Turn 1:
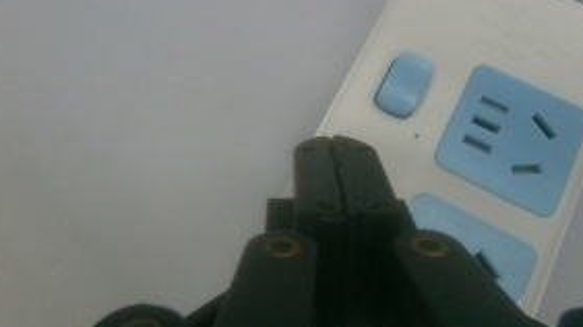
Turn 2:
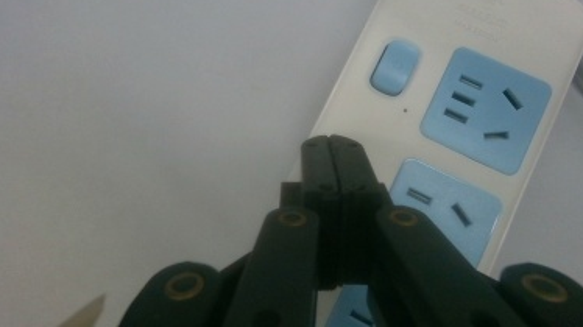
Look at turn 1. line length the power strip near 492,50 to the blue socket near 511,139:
2.7 centimetres.
